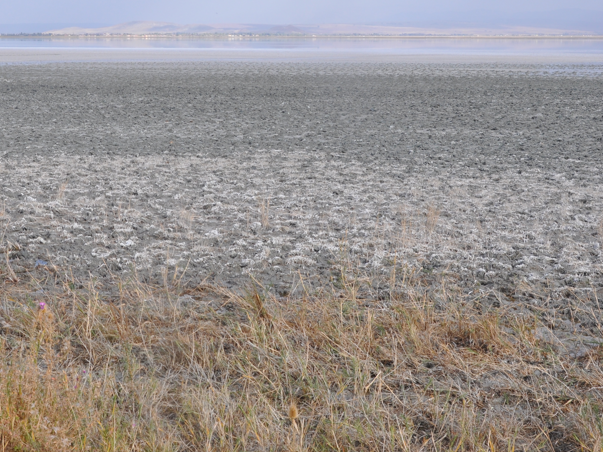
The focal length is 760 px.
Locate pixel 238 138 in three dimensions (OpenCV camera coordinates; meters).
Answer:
(-1.01, -1.41, 12.04)

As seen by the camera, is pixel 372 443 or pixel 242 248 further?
pixel 242 248

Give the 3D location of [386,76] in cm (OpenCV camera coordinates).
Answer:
(287, -506, 2543)

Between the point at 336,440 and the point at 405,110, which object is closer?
the point at 336,440

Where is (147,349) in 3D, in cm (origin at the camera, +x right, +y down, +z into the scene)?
(-82, 65, 404)

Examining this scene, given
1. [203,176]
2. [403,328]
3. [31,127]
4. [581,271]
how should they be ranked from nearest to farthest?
[403,328] < [581,271] < [203,176] < [31,127]

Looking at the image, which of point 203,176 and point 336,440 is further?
point 203,176

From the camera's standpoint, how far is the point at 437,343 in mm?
4135

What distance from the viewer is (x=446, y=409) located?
11.2 feet

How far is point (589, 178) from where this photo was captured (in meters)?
8.83

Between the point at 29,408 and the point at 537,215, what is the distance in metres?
5.47

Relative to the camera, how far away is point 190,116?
1476cm

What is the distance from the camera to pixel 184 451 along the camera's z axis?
3.09 meters

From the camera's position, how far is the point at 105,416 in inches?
125

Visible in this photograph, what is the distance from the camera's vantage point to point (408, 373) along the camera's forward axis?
3834 millimetres

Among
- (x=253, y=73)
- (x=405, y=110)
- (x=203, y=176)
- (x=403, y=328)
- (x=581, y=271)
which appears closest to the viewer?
(x=403, y=328)

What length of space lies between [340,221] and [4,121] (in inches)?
369

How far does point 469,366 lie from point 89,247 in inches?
133

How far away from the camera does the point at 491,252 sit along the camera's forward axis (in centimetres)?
595

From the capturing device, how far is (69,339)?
152 inches

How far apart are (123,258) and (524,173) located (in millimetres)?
5346

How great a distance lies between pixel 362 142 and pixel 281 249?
5826 millimetres

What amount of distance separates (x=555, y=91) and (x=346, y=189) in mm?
13737
